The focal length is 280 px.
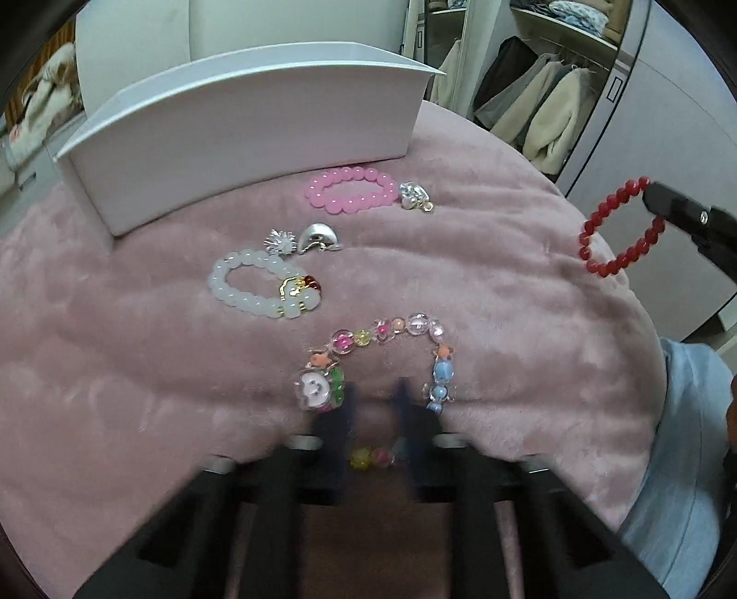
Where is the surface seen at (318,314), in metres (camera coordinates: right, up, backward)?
(-0.027, 0.002, -0.144)

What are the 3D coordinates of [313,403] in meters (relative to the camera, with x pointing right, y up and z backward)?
(-0.025, -0.038, -0.120)

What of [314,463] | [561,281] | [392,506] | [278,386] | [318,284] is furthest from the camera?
[561,281]

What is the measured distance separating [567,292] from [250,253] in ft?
0.715

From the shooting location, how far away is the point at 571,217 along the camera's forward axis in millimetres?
211

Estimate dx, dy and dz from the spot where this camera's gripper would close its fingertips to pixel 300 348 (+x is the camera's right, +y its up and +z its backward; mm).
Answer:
(-34, 20, -3)

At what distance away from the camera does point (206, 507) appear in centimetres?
5.2

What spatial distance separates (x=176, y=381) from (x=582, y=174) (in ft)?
4.905

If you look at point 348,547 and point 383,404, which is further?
point 383,404

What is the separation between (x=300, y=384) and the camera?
4.91 inches

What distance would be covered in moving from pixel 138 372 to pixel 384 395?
132 mm

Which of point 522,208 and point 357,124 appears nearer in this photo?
point 357,124

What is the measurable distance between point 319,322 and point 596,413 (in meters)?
0.180

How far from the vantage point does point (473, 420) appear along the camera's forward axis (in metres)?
0.125

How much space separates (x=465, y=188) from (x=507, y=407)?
0.182 metres

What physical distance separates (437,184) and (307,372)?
7.45 inches

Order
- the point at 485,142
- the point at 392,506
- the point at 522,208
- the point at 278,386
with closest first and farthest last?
the point at 392,506 < the point at 278,386 < the point at 522,208 < the point at 485,142

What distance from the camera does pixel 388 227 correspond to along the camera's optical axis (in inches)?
7.26

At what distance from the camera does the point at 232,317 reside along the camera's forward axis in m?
0.137

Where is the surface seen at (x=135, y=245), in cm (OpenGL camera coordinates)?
(-17.6, 5.4, -15.2)

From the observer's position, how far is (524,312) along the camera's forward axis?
15.8cm

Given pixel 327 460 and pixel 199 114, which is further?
pixel 199 114

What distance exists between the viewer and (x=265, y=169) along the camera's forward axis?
0.187m

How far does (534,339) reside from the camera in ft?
0.484

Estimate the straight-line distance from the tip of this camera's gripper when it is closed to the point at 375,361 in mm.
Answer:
15

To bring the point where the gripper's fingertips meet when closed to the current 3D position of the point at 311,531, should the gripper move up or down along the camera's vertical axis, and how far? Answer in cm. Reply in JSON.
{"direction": "down", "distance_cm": 5.4}

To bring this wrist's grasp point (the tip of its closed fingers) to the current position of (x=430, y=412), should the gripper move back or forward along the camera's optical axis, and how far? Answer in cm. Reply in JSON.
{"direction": "back", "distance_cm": 3.0}
